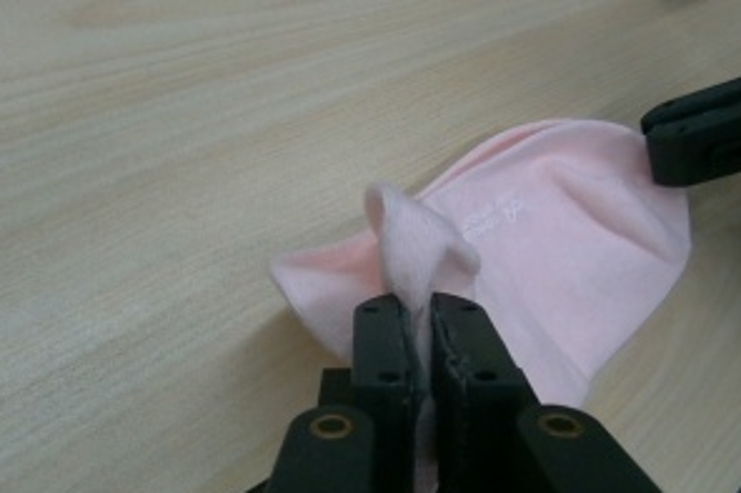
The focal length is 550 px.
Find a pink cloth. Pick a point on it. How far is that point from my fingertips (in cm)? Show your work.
Where the fingertips would meet: at (419, 336), depth ≈ 11.4 cm
Pink cloth: at (544, 231), depth ≈ 19.0 cm
Ahead = object depth - fingertip depth = 19.0 - 11.4 = 7.6 cm
Right of the fingertips ≈ 5.0 cm
Down from the fingertips ≈ -3.2 cm
Total distance = √(ahead² + right² + down²) = √(7.6² + 5.0² + (-3.2)²) = 9.6 cm
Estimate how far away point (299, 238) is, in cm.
16.2
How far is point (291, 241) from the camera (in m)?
0.161
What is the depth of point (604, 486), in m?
0.058
